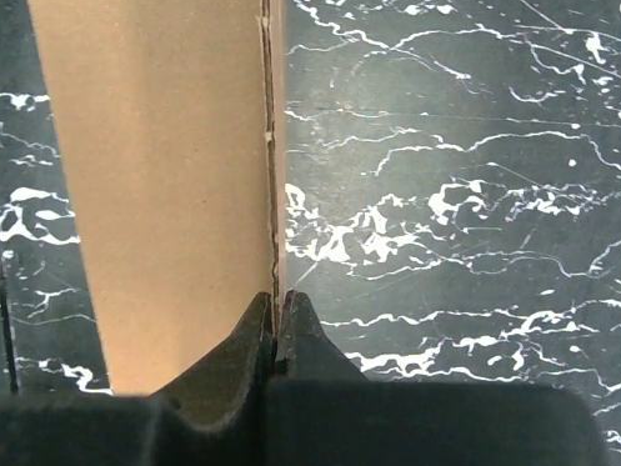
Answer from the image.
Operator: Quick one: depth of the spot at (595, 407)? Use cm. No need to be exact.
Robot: 46 cm
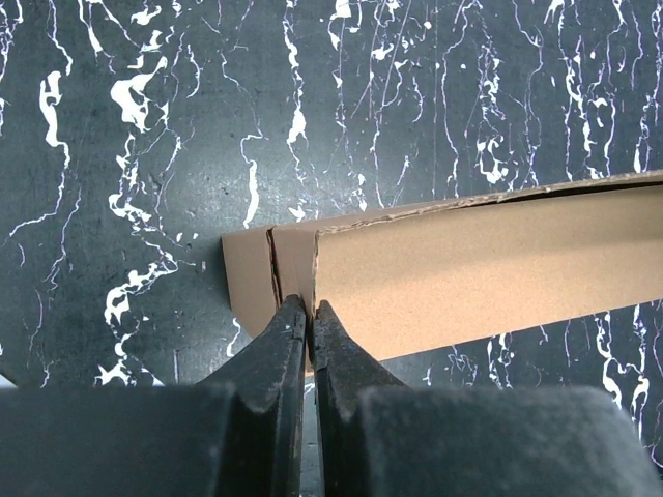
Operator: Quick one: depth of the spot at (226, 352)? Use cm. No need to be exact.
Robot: 34 cm
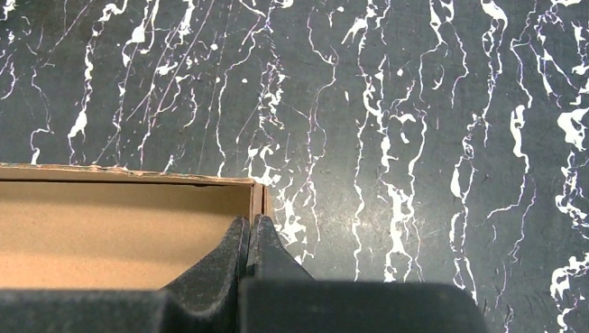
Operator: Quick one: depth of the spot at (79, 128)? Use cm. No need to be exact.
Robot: 37 cm
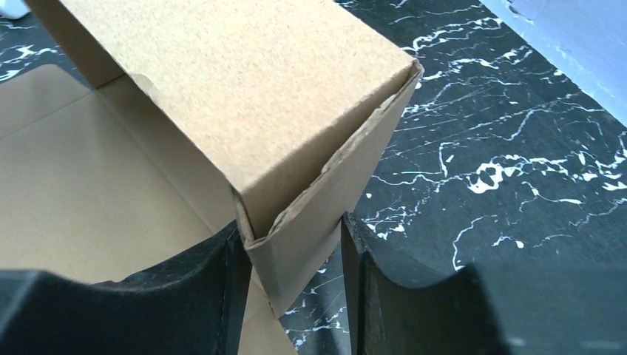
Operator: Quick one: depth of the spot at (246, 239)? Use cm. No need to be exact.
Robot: 9 cm
